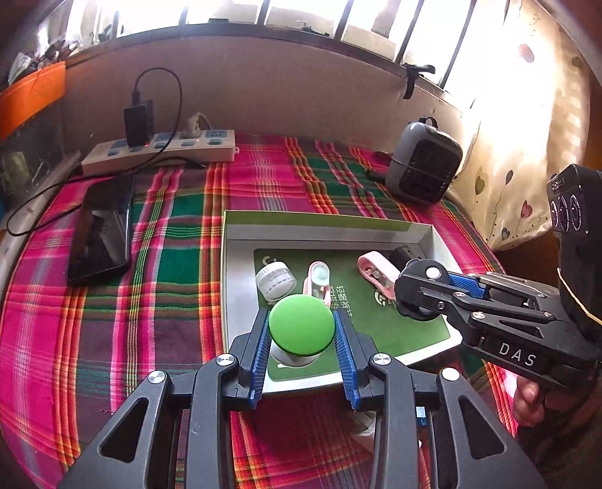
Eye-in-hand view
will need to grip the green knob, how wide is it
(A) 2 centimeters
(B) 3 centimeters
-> (B)
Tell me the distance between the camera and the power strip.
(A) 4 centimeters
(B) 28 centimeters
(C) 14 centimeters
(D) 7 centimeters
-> (B)
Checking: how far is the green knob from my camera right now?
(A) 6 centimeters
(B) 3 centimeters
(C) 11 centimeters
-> (C)
